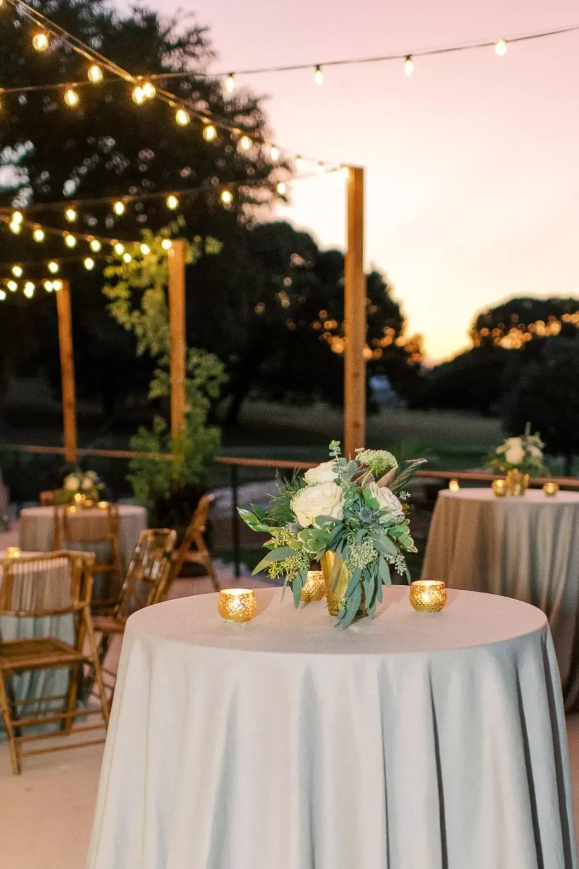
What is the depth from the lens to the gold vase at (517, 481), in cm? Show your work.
Edges: (516, 469), (516, 496)
Physical size across the line of sight ≈ 14.3 cm
Size in pixels = 496 - 469 = 27 px
Focal length ≈ 1080 px
Depth = focal length * physical size / size in pixels = 1080 * 14.3 / 27 = 572.0 cm
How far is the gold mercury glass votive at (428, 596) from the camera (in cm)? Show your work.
Edges: (409, 596), (447, 596)
Physical size across the line of sight ≈ 9.6 cm
Size in pixels = 447 - 409 = 38 px
Depth = focal length * physical size / size in pixels = 1080 * 9.6 / 38 = 272.8 cm
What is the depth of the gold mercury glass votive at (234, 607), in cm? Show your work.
Edges: (217, 605), (257, 605)
Physical size across the line of sight ≈ 9.6 cm
Size in pixels = 257 - 217 = 40 px
Depth = focal length * physical size / size in pixels = 1080 * 9.6 / 40 = 259.2 cm
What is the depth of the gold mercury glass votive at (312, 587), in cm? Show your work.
Edges: (312, 570), (312, 602)
Physical size across the line of sight ≈ 8.4 cm
Size in pixels = 602 - 570 = 32 px
Depth = focal length * physical size / size in pixels = 1080 * 8.4 / 32 = 283.5 cm
